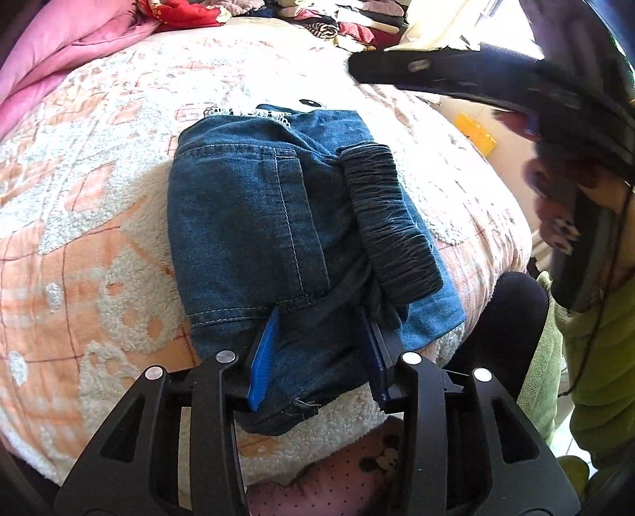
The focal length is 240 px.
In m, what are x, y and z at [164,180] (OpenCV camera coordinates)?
(-0.111, -0.053, 0.147)

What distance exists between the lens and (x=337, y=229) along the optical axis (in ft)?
0.43

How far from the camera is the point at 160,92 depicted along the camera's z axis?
0.21m

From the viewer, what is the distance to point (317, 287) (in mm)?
118

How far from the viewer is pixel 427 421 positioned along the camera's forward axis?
0.05 m

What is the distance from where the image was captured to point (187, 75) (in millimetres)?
244

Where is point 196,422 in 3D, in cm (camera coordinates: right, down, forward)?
(-3.1, 4.4, 4.6)

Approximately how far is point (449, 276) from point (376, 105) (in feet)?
1.03

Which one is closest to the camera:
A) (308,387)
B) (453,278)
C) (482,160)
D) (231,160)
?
(308,387)

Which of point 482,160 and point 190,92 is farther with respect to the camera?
point 482,160

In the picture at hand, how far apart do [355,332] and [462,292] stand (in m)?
0.15

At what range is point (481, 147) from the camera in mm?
1201

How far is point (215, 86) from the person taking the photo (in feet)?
0.80

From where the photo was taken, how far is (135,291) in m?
0.11

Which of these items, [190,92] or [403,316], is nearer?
[403,316]

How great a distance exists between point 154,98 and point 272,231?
25.6 centimetres

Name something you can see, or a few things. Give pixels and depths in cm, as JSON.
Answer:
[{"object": "folded blue denim pants", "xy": [254, 222], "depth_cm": 11.8}, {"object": "gathered dark waistband", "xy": [391, 222], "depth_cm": 12.1}]

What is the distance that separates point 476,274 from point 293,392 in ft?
0.74
